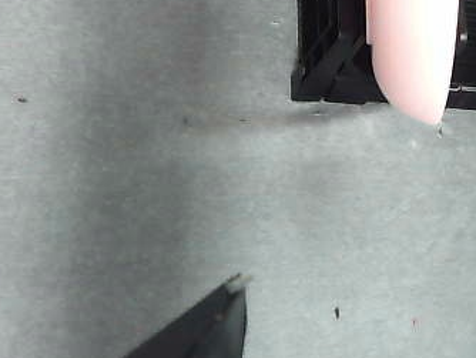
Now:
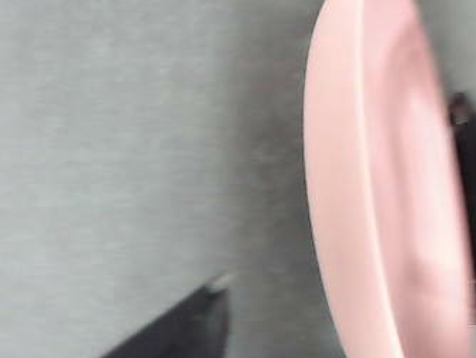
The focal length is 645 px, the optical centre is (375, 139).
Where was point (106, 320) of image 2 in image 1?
[48, 41]
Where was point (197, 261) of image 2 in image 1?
[153, 5]
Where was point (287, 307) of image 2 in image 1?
[244, 64]
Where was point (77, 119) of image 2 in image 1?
out of view
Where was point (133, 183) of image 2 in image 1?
out of view
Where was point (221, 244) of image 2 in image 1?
out of view
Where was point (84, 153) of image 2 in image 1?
out of view
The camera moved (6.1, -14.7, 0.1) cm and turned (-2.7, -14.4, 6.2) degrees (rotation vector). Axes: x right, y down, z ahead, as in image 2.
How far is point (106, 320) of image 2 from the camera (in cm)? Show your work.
In image 1: (48, 41)
Lens distortion: small
With the camera's turn undone = (48, 41) rotated by (2.7, 14.4, -6.2) degrees = (221, 44)
Parallax in y = 44 - 320 = -276 px
Pixels from centre = 44 - 139 = -95 px
Depth = (focal length × move down - pixels from centre × move ahead) / parallax = (645 × (-14.7) - (-95) × 0.1) / (-276) = (-9481.5 - (-9.5)) / (-276) = -9472 / (-276) = 34.3 cm
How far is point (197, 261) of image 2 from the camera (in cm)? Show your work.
In image 1: (153, 5)
Lens distortion: small
With the camera's turn undone = (153, 5) rotated by (2.7, 14.4, -6.2) degrees = (308, -4)
Parallax in y = -4 - 261 = -265 px
Pixels from centre = -4 - 139 = -143 px
Depth = (focal length × move down - pixels from centre × move ahead) / parallax = (645 × (-14.7) - (-143) × 0.1) / (-265) = (-9481.5 - (-14.3)) / (-265) = -9467.2 / (-265) = 35.7 cm
